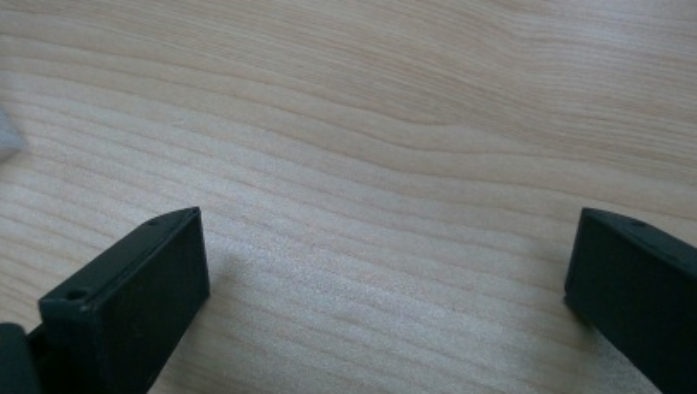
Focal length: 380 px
Camera distance of pixel (300,372)? Answer: 9.1 cm
From this vantage point, how far off is pixel (90,188)? Answer: 11.3 cm
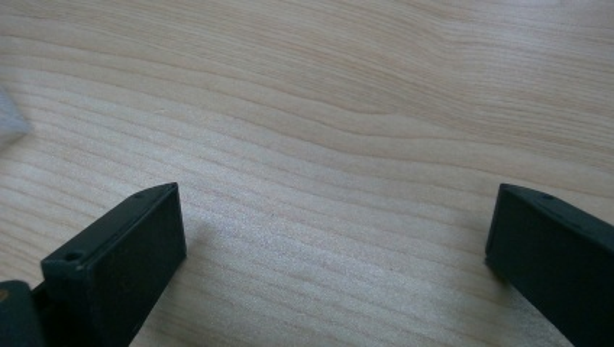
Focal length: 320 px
Camera distance of pixel (332,135)? Answer: 11.7 cm
From this vantage point, how far off is pixel (416,246)? Answer: 10.0 cm
